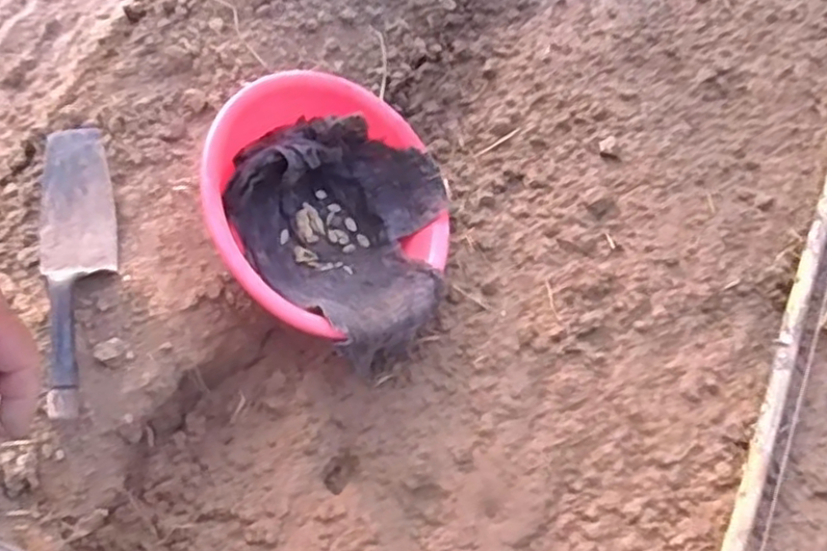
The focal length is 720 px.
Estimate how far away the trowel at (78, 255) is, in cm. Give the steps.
Edge pixels: (74, 129), (72, 419)
Physical span: about 25.3 cm
Span in pixels = sqrt((74 - 72)^2 + (419 - 129)^2) = 290 px
Distance = focal length * physical span / span in pixels = 720 * 25.3 / 290 = 62.8 cm
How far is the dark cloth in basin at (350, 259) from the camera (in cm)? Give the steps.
Edge pixels: (355, 115), (357, 368)
Physical span: about 24.5 cm
Span in pixels = sqrt((357 - 355)^2 + (368 - 115)^2) = 253 px
Distance = focal length * physical span / span in pixels = 720 * 24.5 / 253 = 69.7 cm
